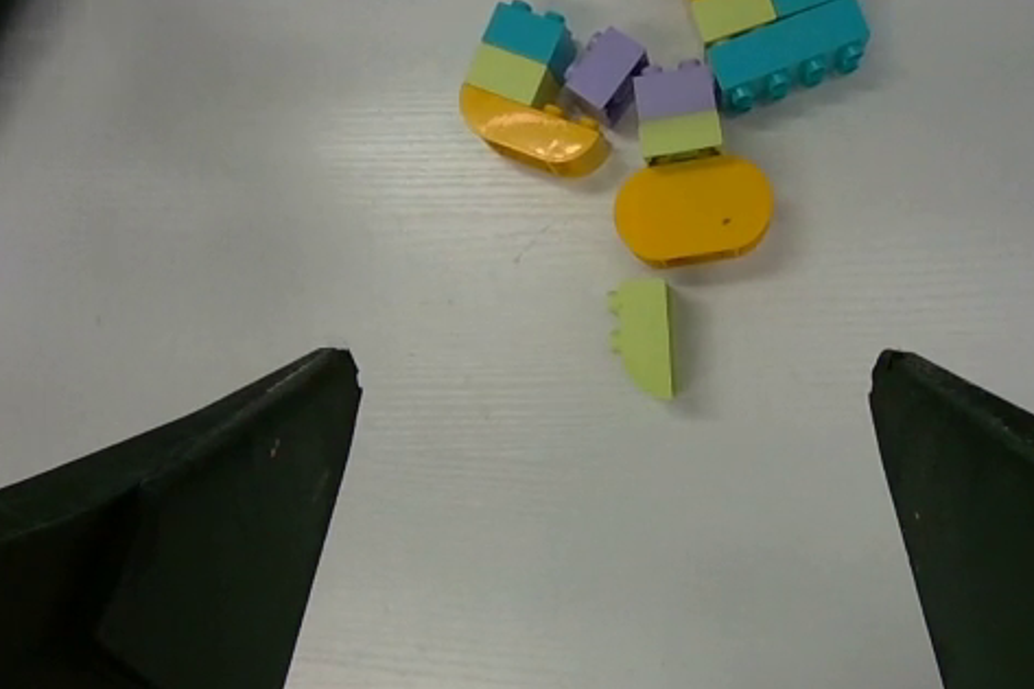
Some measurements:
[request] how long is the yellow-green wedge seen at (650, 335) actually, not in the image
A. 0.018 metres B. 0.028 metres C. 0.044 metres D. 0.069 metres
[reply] C.
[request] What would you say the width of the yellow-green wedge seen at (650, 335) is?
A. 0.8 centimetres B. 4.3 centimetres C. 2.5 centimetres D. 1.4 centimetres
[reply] C.
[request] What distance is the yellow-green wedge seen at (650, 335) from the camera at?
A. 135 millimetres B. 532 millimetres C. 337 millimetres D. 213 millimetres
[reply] C.
